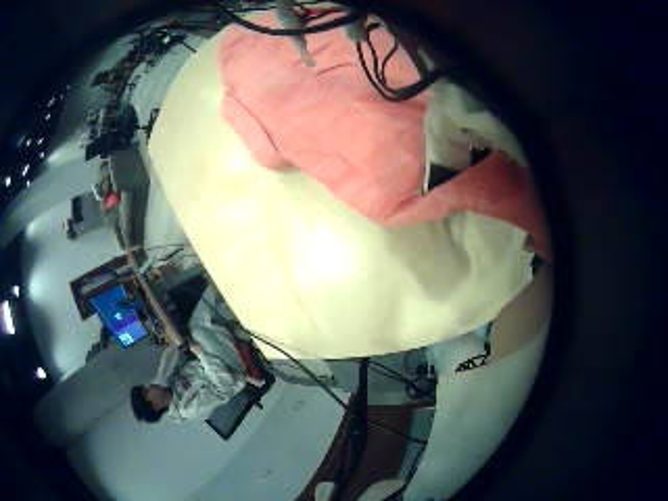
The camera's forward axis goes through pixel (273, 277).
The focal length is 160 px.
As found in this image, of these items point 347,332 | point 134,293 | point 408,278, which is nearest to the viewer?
point 408,278

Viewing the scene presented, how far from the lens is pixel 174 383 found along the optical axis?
865mm

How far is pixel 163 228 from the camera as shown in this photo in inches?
82.14

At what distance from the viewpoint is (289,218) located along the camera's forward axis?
0.204 m

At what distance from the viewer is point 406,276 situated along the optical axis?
15.1 cm

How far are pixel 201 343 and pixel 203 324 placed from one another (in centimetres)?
12.4

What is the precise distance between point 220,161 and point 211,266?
0.743ft

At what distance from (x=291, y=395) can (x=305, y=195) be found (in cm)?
203.3

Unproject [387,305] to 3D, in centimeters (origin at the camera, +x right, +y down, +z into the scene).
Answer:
(15.2, 3.7, 17.8)

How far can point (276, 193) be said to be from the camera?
0.197 meters

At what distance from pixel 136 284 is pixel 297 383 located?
6.631ft

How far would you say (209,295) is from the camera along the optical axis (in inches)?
45.89

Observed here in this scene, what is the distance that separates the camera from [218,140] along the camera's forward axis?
20.1cm

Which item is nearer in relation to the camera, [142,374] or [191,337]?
[191,337]

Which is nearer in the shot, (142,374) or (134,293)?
(134,293)

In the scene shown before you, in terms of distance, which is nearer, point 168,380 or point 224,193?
point 224,193

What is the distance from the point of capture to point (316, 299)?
9.35 inches

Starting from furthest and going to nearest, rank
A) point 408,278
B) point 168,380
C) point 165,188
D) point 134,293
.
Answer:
point 134,293
point 168,380
point 165,188
point 408,278

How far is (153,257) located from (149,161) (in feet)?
7.431

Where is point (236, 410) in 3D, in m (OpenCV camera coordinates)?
(-0.268, 0.987, 0.923)

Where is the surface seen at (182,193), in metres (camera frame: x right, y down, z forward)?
(-0.214, -0.201, 0.309)

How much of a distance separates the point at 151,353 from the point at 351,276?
250.0cm

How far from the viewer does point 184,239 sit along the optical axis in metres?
1.816
